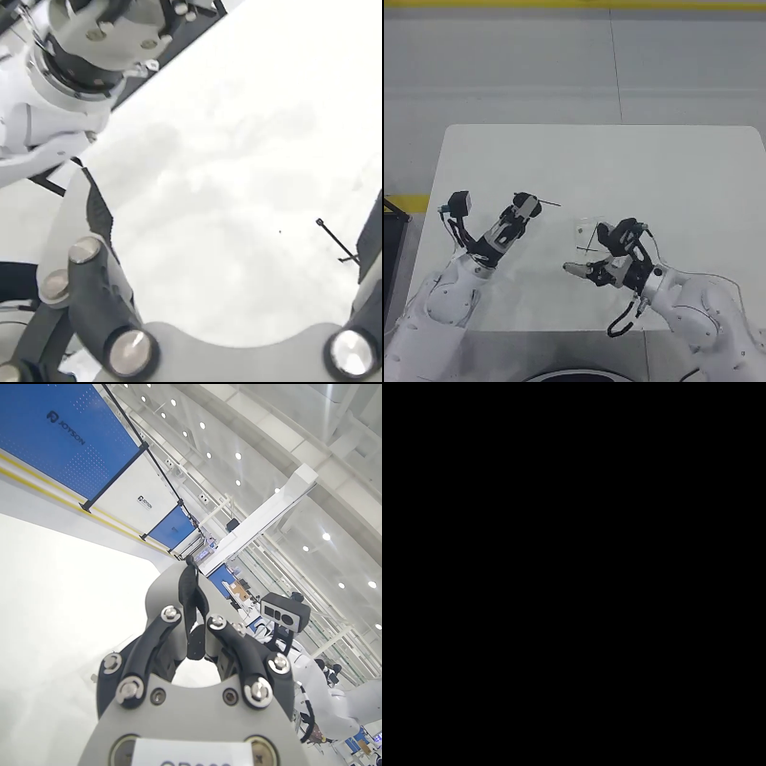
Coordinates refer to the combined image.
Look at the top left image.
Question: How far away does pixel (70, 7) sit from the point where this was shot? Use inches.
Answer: Roughly 6.9 in.

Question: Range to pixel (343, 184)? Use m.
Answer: About 0.272 m from the camera.

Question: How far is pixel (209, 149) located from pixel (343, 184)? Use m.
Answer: Around 0.160 m.

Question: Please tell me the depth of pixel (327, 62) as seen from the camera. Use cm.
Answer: Depth: 32.8 cm.

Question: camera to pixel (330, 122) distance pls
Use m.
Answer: Roughly 0.299 m from the viewpoint.

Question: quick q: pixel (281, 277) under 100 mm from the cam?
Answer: No.

